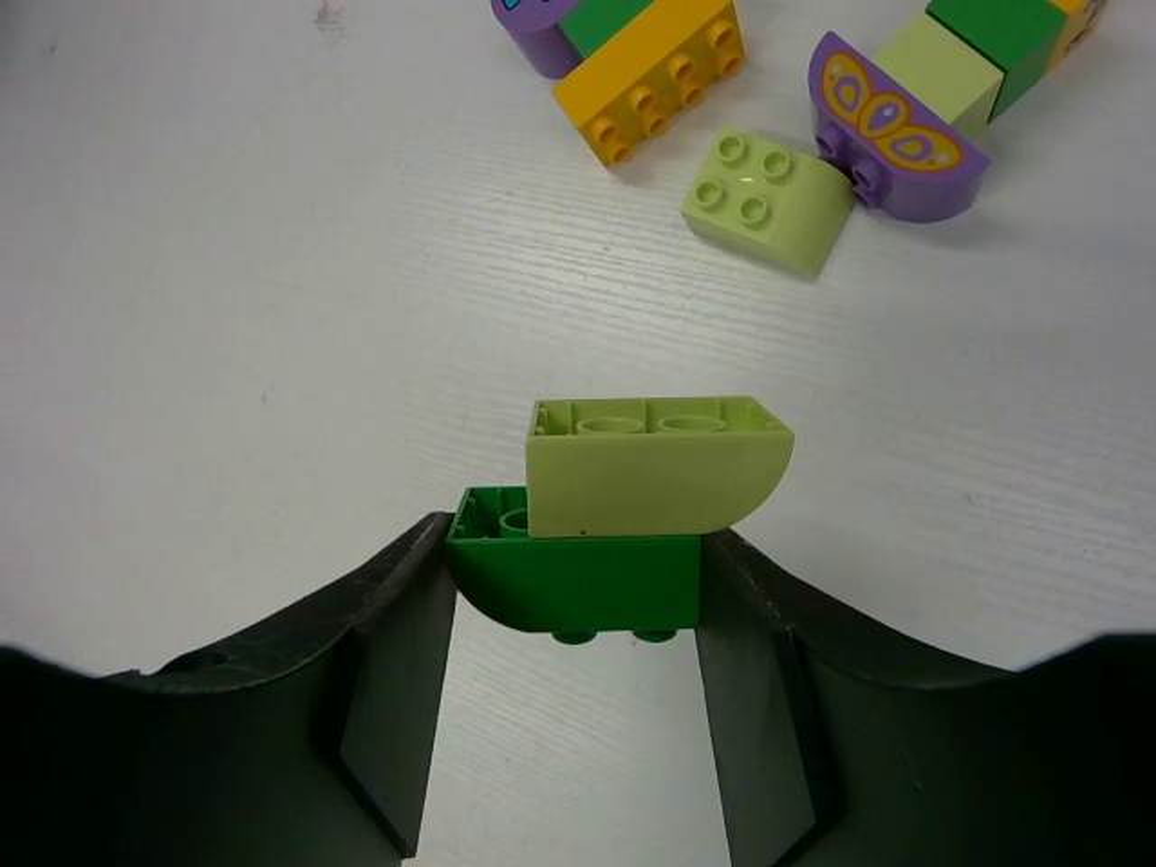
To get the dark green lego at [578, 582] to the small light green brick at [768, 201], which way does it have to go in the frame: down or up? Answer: up
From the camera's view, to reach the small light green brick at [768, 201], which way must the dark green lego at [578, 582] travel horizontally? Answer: right
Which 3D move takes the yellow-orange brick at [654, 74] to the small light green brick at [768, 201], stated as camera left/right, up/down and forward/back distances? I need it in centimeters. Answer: 3.5cm to the right; 4.5cm down; 0.9cm back
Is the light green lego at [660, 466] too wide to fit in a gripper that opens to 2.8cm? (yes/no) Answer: yes
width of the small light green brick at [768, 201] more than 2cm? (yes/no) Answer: yes
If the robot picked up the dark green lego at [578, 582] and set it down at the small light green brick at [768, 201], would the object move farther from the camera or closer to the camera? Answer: farther
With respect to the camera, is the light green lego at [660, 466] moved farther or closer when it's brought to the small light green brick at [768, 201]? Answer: farther
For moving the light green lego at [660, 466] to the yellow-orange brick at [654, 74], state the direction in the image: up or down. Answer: up
